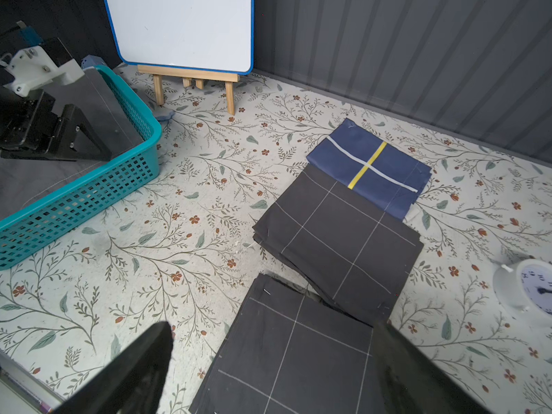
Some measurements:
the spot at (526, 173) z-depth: 19.5 inches
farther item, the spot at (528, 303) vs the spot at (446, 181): the spot at (446, 181)
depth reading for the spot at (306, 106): 22.8 inches
